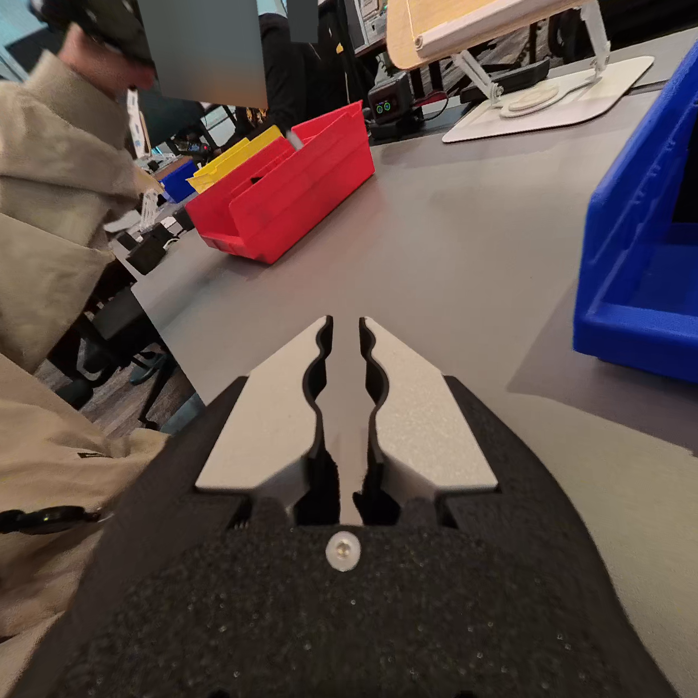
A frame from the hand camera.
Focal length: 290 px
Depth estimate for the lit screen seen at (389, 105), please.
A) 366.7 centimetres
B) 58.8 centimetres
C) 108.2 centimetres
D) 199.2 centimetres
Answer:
B
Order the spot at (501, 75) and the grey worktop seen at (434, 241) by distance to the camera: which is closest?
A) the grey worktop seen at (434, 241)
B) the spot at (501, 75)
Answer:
A
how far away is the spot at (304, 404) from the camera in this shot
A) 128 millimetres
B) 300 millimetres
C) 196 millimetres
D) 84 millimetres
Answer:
D
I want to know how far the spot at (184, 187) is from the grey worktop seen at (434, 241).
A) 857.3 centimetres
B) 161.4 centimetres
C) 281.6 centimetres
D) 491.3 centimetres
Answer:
B
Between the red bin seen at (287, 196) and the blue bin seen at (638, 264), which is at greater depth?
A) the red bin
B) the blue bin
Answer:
A
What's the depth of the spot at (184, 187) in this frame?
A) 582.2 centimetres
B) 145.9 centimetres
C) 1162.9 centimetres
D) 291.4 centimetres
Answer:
B
